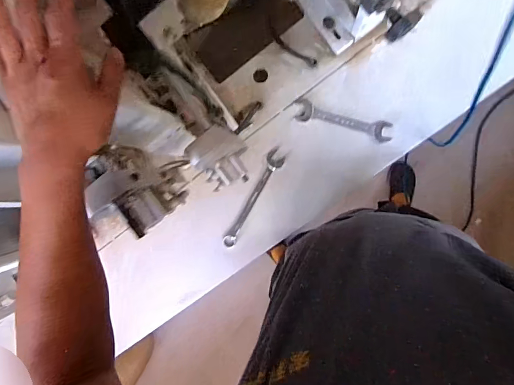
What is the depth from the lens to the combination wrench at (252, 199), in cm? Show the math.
Edge pixels: (278, 150), (223, 242)
Physical size across the line of sight ≈ 27.8 cm
Size in pixels = √((278 − 223)² + (242 − 150)²) = 107 px
Focal length ≈ 370 px
Depth = focal length × physical size ÷ size in pixels = 370 × 27.8 ÷ 107 = 96.1 cm
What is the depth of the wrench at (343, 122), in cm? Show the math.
Edge pixels: (294, 102), (391, 127)
Physical size across the line of sight ≈ 24.8 cm
Size in pixels = √((391 − 294)² + (127 − 102)²) = 100 px
Depth = focal length × physical size ÷ size in pixels = 370 × 24.8 ÷ 100 = 91.8 cm
